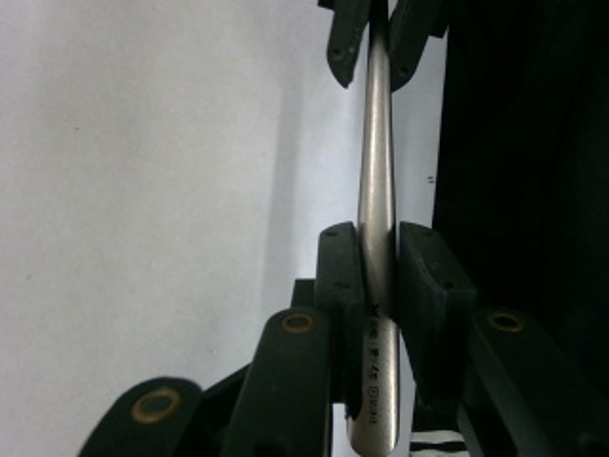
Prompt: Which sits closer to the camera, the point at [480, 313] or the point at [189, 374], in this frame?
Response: the point at [480, 313]

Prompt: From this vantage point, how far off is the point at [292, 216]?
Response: 15.6 cm

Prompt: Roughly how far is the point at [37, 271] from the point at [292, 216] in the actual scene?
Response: 9.2 cm

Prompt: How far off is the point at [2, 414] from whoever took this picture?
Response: 15.4 cm

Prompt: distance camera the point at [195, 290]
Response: 15.6 cm

